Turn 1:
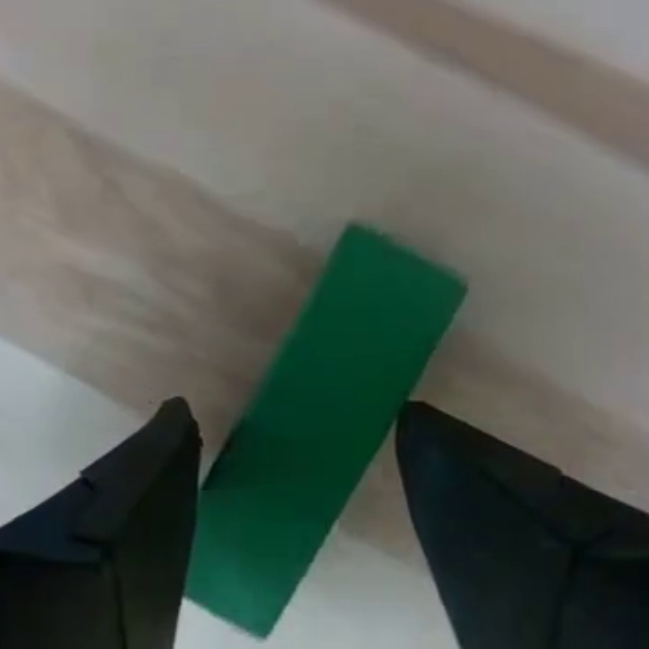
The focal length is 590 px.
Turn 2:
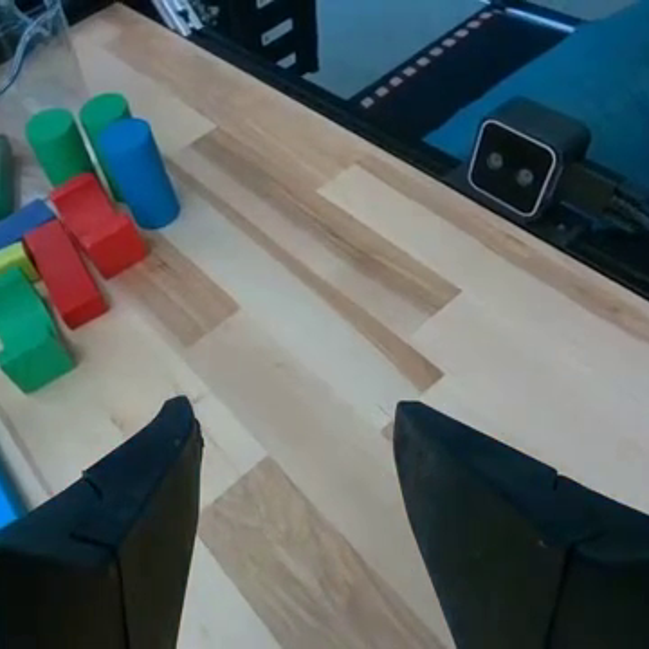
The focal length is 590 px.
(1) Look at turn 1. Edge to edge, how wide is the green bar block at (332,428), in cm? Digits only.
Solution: 2.3
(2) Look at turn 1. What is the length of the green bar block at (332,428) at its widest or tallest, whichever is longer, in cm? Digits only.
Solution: 7.4
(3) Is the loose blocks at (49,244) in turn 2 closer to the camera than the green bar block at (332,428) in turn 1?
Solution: no
